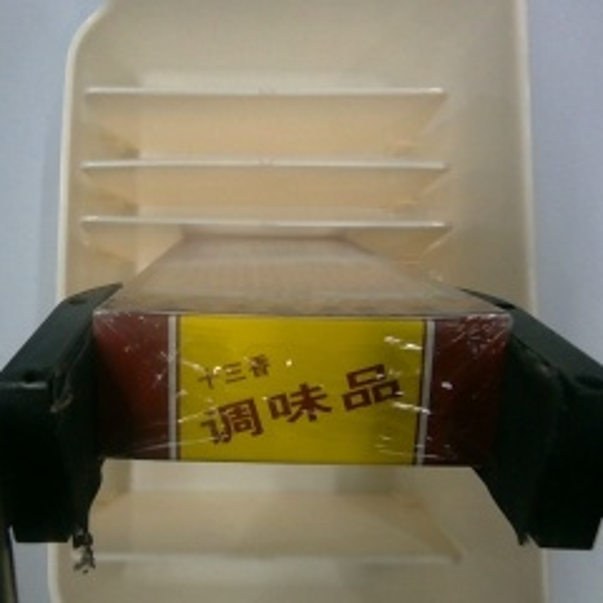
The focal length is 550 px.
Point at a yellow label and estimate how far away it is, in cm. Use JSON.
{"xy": [300, 388], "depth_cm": 7.9}
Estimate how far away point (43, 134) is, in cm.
24.8
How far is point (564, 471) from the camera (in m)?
0.070
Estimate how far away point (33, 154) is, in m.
0.247
